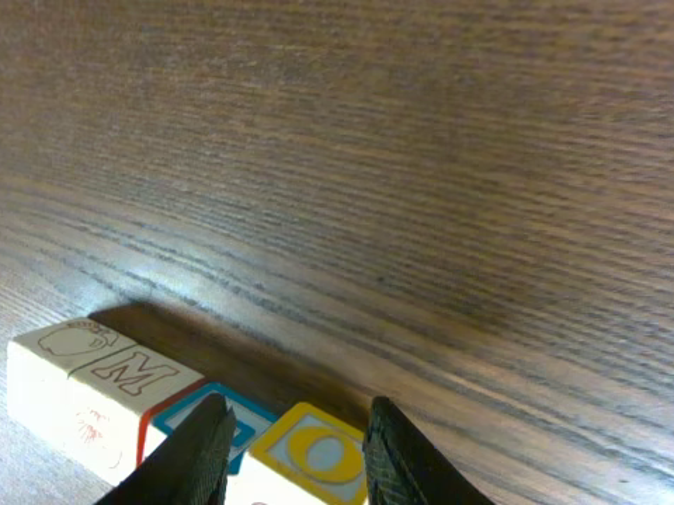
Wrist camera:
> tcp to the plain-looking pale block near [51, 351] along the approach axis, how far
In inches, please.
1.9 inches
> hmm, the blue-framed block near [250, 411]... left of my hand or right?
left
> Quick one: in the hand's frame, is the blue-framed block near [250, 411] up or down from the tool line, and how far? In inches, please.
1.2 inches down
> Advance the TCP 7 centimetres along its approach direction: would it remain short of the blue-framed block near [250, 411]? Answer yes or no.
no
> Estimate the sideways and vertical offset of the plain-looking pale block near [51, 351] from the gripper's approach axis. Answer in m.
0.080 metres left and 0.020 metres down
